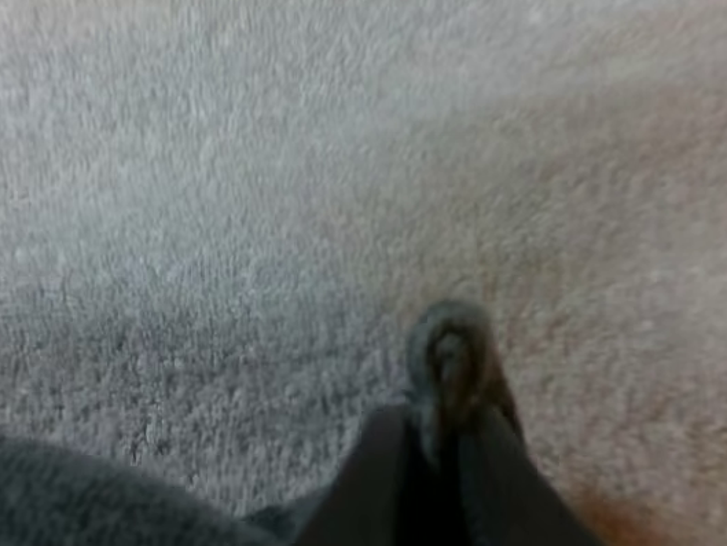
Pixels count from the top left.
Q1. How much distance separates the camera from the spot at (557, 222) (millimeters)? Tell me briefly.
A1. Seen from the camera, the spot at (557, 222) lies at a depth of 274 millimeters.

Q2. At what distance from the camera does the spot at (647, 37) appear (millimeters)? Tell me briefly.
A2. The depth of the spot at (647, 37) is 289 millimeters.

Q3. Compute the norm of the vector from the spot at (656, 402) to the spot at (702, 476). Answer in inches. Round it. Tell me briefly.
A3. The distance separating the spot at (656, 402) and the spot at (702, 476) is roughly 1 inch.

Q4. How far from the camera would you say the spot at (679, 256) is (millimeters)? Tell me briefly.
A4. From the lens, the spot at (679, 256) is about 263 millimeters away.

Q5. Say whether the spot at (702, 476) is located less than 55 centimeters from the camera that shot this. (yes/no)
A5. yes

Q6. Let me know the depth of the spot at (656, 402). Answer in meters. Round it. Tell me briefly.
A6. Seen from the camera, the spot at (656, 402) lies at a depth of 0.25 meters.

